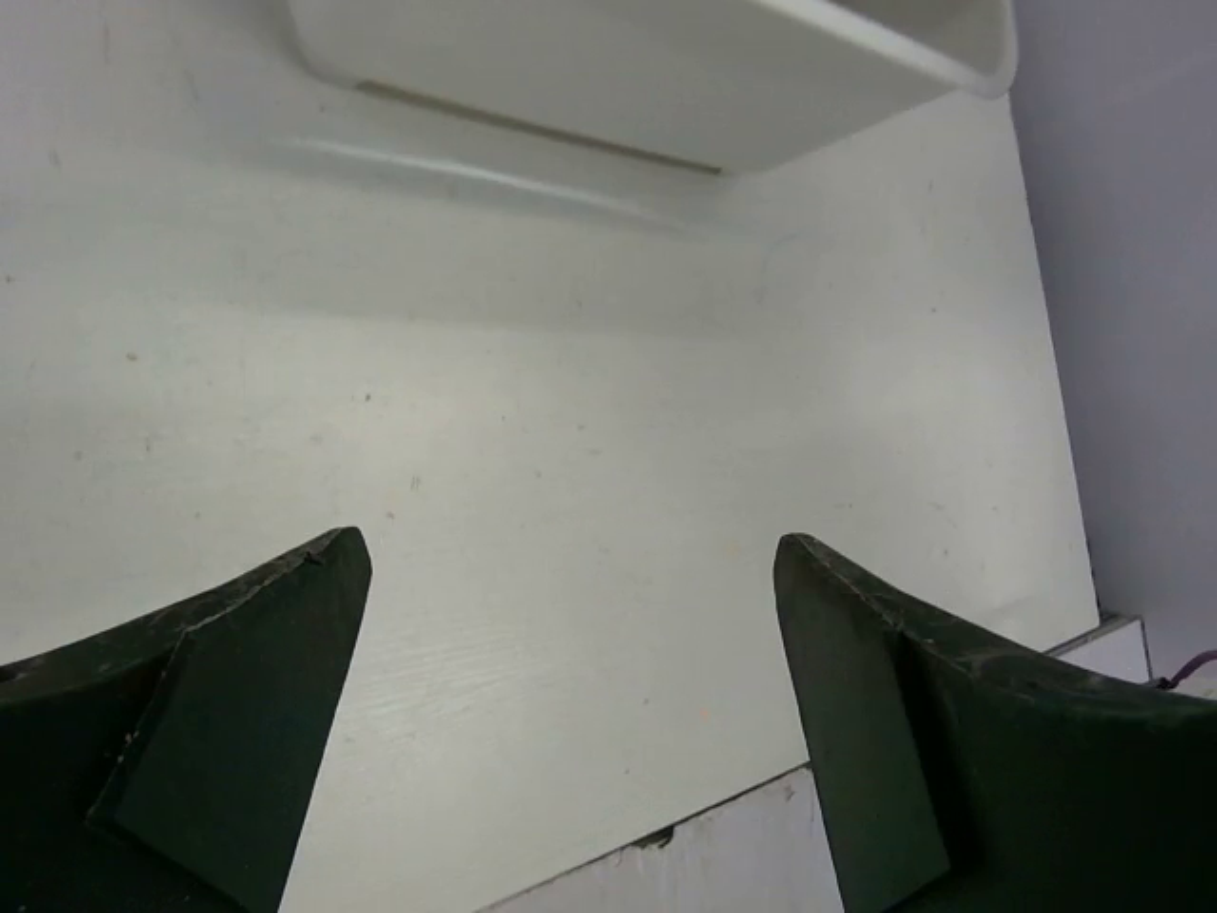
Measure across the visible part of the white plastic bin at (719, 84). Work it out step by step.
Actual span ≈ 30.6 cm
Edge pixels: (377, 84), (1008, 84)
Apparent span = 1008 − 377 = 631 px
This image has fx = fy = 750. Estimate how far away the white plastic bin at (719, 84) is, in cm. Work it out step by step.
Depth = focal length × actual span ÷ apparent span = 750 × 30.6 ÷ 631 = 36.4 cm
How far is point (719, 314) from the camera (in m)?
0.472
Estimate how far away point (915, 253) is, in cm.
60.1
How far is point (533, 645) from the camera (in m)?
0.376
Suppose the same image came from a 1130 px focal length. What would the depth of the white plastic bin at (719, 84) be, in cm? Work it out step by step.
Depth = focal length × actual span ÷ apparent span = 1130 × 30.6 ÷ 631 = 54.8 cm
